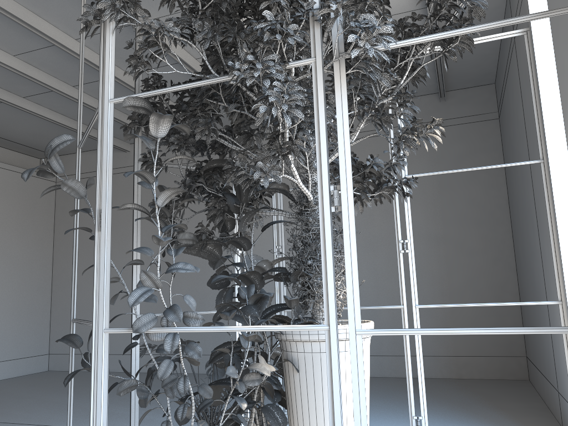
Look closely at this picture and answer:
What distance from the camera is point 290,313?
806 centimetres

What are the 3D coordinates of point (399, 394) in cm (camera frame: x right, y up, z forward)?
(143, -226, 612)

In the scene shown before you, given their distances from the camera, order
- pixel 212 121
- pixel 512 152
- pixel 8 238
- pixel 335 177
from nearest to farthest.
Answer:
1. pixel 212 121
2. pixel 335 177
3. pixel 512 152
4. pixel 8 238

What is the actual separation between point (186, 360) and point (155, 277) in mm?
6980

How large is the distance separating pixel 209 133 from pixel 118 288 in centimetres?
732

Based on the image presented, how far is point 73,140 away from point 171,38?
28.2 inches

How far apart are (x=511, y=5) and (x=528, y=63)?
4.33ft

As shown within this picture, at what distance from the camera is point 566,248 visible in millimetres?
3727

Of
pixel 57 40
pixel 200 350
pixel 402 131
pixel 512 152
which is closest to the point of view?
pixel 200 350

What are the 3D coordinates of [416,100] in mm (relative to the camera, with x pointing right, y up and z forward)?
(2120, 1801, 7850)

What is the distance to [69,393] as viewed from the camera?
2920 mm

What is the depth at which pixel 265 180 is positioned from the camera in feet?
7.46

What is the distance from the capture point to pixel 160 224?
2.22 m

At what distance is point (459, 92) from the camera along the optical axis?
7635mm

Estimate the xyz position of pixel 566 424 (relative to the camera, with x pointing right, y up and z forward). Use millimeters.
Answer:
(2413, -1802, 4200)

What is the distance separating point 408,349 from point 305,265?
5.88 ft

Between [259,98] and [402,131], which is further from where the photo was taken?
[402,131]

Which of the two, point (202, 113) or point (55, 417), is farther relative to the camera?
point (55, 417)

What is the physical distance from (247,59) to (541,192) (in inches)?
131

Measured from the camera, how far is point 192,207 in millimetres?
8987

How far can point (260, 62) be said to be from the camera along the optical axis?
6.85 feet

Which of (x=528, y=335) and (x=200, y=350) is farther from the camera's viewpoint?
(x=528, y=335)

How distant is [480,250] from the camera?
7.20 meters
